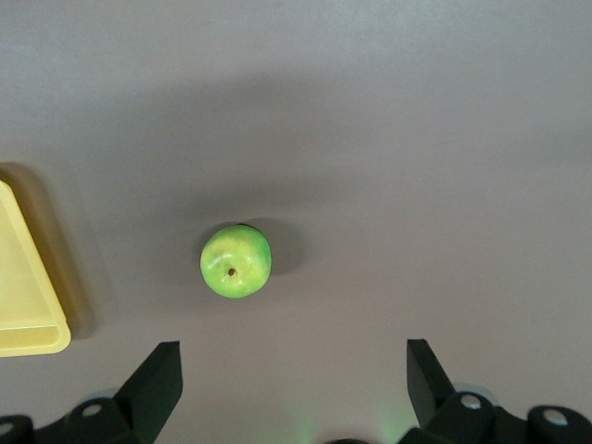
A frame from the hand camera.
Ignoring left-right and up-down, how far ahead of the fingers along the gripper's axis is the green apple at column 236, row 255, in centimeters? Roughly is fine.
About 25cm.
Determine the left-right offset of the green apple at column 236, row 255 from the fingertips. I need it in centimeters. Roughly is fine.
Left: 8cm.
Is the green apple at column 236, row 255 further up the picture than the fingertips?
Yes.
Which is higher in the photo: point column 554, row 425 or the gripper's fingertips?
The gripper's fingertips.
